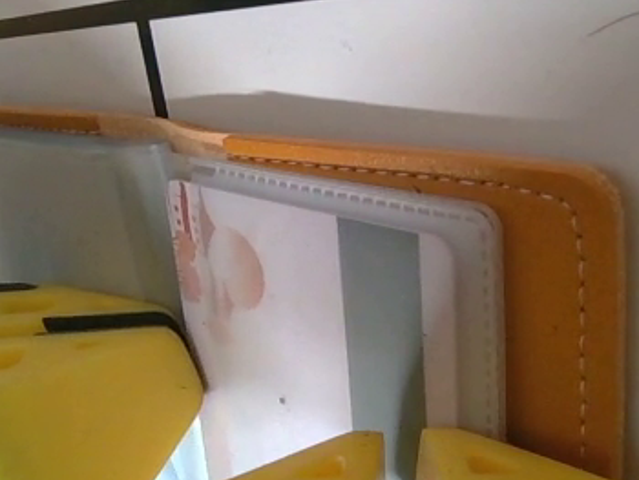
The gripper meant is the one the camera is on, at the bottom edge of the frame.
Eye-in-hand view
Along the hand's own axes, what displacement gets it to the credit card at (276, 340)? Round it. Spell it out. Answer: Left: two centimetres, then up: one centimetre, then forward: two centimetres
